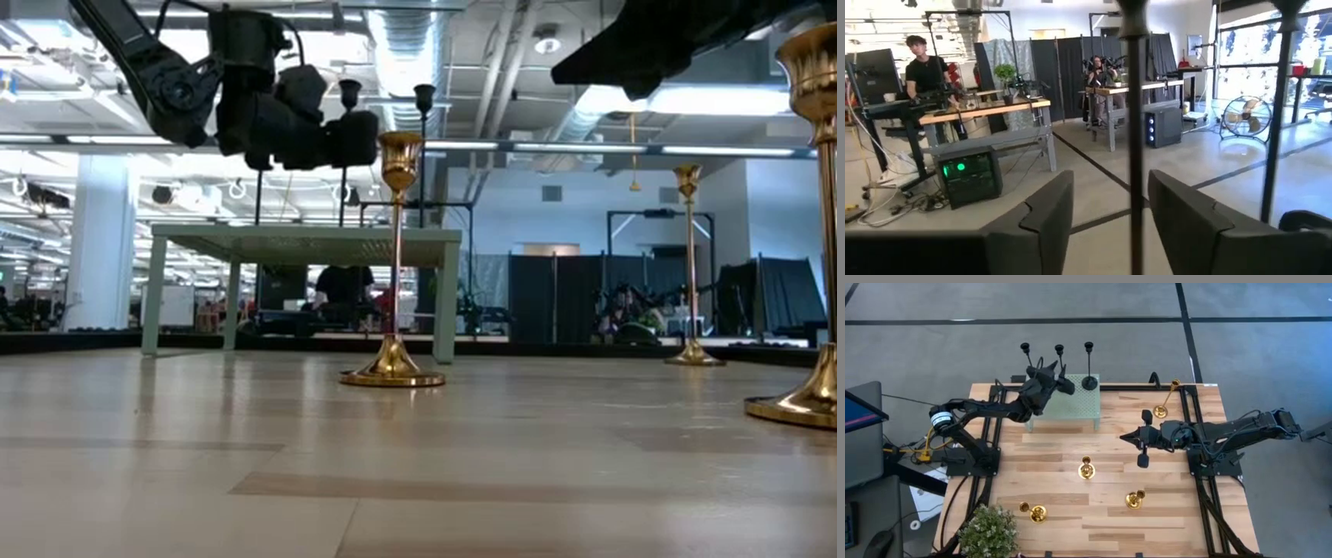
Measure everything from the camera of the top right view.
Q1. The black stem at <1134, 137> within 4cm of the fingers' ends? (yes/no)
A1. yes

